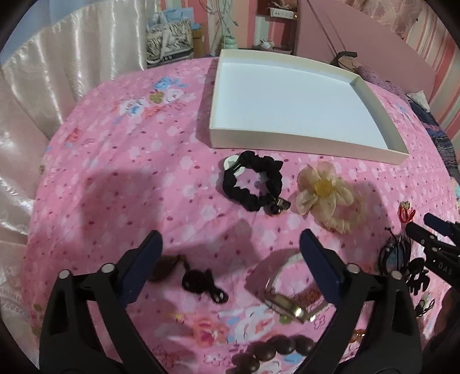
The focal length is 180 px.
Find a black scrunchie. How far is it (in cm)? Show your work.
Pixel: (248, 158)
Opposite edges: (223, 177), (281, 184)
Apparent size = sqrt((281 - 223)^2 + (184 - 177)^2) = 58 px
Real size ≈ 6.0 cm
Distance from the camera = focal length * real size / apparent size = 180 * 6.0 / 58 = 18.6 cm
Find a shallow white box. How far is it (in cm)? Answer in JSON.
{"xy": [273, 101], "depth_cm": 25.1}
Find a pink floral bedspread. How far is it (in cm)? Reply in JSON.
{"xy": [131, 165], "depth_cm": 18.9}
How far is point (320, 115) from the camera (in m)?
0.24
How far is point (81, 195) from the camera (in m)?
0.16
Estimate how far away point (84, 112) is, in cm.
24.5
